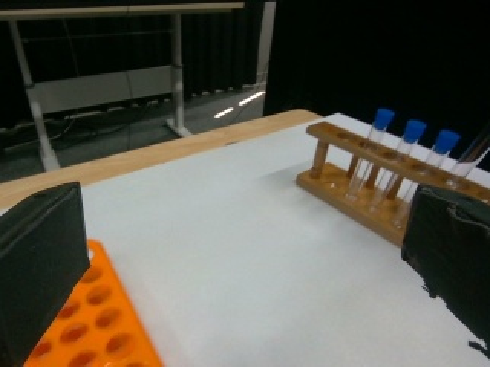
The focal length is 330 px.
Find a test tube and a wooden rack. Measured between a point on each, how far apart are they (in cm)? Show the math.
Test tube: at (357, 173), depth ~ 40.6 cm
Wooden rack: at (323, 179), depth ~ 43.8 cm
Gap in the image plane ~ 3.2 cm
Depth gap = 43.8 - 40.6 = 3.2 cm
Total distance = sqrt(gap in the image plane**2 + depth gap**2) = sqrt(3.2**2 + 3.2**2) = 4.5 cm
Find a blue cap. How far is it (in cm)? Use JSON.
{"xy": [447, 138], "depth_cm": 30.2}
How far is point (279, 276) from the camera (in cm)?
31.8
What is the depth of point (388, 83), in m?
1.11
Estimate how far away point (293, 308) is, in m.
0.29
